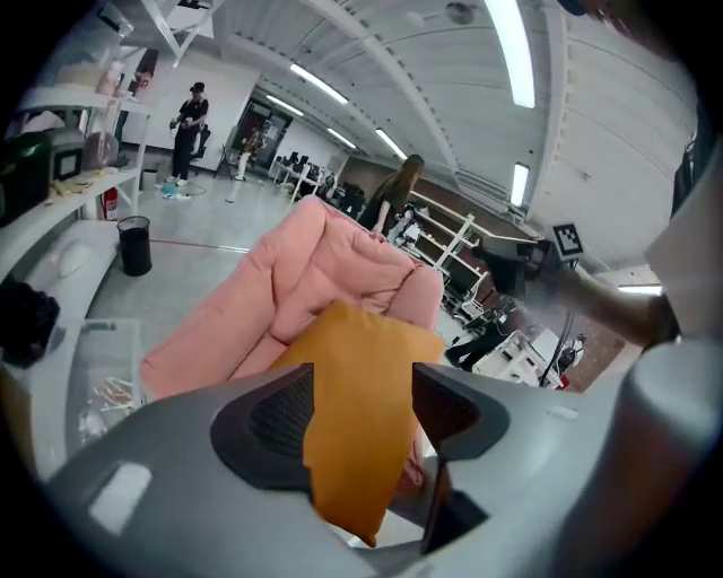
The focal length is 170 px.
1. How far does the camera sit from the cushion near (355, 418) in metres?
0.27 m
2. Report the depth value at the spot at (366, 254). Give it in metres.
0.60 m
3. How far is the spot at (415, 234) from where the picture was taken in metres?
2.60 m
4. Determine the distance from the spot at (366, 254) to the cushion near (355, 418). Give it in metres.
0.49 m
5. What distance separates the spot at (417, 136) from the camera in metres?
2.90 m
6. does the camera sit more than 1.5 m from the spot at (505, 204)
yes
